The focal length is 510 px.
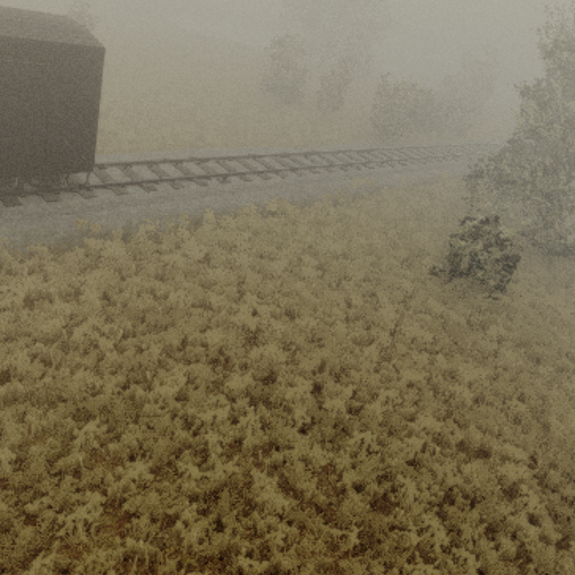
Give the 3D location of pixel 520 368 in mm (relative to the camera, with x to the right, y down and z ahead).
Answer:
(7078, 2425, 15021)

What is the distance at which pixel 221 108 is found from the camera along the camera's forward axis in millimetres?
29491

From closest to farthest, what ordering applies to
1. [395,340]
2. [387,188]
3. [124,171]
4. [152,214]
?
[395,340]
[152,214]
[124,171]
[387,188]

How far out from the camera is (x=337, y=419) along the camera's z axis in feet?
39.0

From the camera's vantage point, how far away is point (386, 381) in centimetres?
1332

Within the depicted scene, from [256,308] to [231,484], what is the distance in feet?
17.3

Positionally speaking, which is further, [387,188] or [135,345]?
[387,188]

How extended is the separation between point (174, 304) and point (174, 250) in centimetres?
260

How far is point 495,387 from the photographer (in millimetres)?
13662

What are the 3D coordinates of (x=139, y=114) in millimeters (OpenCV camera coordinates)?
(-7309, -8770, 25489)

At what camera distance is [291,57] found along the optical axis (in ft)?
108

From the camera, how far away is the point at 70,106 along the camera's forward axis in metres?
13.9

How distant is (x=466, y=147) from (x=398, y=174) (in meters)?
12.6

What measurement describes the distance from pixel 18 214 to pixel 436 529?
1317 cm

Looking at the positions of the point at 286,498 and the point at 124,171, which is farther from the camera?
the point at 124,171

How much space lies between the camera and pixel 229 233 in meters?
17.5

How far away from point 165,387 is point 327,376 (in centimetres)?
383

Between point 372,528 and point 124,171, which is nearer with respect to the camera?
point 372,528

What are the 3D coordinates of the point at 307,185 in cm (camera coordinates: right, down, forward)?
(92, -459, 2212)

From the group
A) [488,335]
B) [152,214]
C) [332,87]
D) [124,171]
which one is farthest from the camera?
[332,87]

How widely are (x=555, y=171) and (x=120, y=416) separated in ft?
56.3
